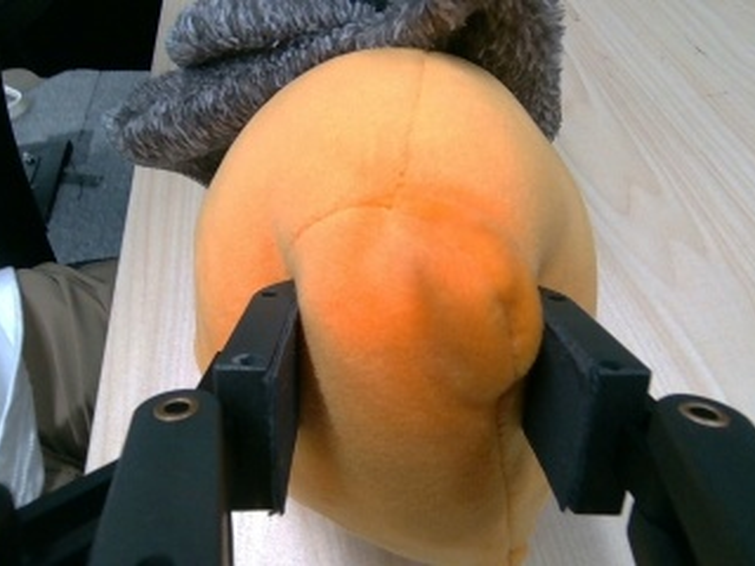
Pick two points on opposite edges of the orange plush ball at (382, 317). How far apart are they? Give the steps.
True size ≈ 9.0 cm
Opposite edges: (333, 519), (447, 58)
Size in the image = sqrt((447 - 333)^2 + (519 - 58)^2) = 475 px
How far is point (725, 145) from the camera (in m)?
0.264
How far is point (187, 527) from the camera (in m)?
0.048
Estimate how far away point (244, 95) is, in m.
0.146
